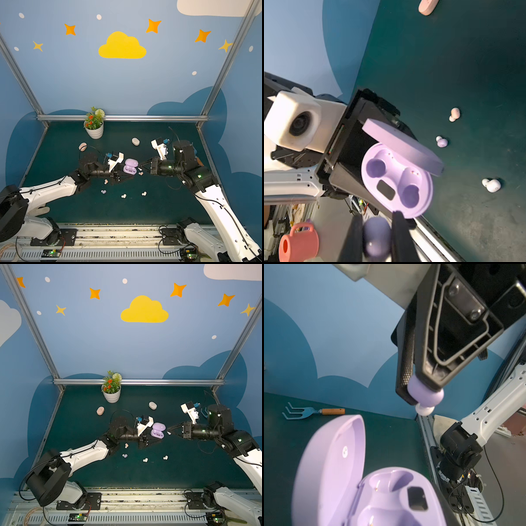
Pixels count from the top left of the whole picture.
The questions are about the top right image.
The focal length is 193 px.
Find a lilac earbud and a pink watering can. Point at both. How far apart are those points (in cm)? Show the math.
Lilac earbud: at (376, 238), depth ~ 7.6 cm
Pink watering can: at (299, 246), depth ~ 70.7 cm
Offset across the image ~ 49.1 cm
Depth offset = 70.7 - 7.6 = 63.1 cm
Straight-line distance = sqrt(offset across the image**2 + depth offset**2) = sqrt(49.1**2 + 63.1**2) = 80.0 cm
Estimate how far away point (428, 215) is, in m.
0.409
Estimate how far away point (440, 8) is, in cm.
49.8
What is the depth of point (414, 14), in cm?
57.7
